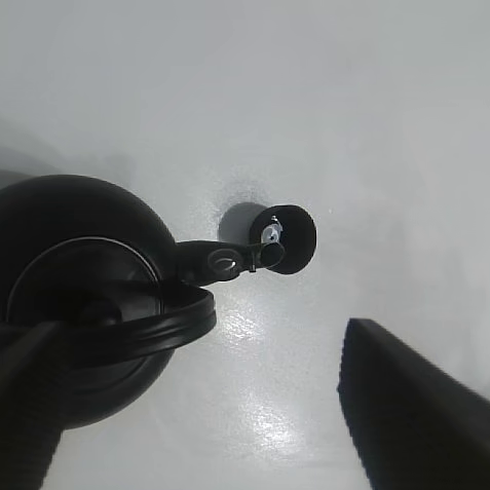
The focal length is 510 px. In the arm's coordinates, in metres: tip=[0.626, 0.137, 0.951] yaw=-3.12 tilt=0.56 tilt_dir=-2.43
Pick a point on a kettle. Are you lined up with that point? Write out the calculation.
Kettle: at (41, 297)
Where the gripper would land: (83, 290)
Offset right in the picture ≈ -0.018 m
Offset up in the picture ≈ -0.002 m
Picture right, in the arm's axes = (cos(yaw), sin(yaw)) = (cos(-3.12), sin(-3.12)) = (-1.000, -0.022)
Picture up, in the arm's axes = (-sin(yaw), cos(yaw)) = (0.022, -1.000)
Move = offset right * picture right + offset up * picture up = -0.018 * (-1.000, -0.022) + (-0.002) * (0.022, -1.000) = (0.018, 0.002) m
Target = tip + move = (0.626, 0.137) + (0.018, 0.002) = (0.644, 0.139) m
Distance to move = sqrt(0.018^2 + 0.002^2) = 0.018 m
Lined up (within 0.02 m)? 0.018 < 0.02, so yes
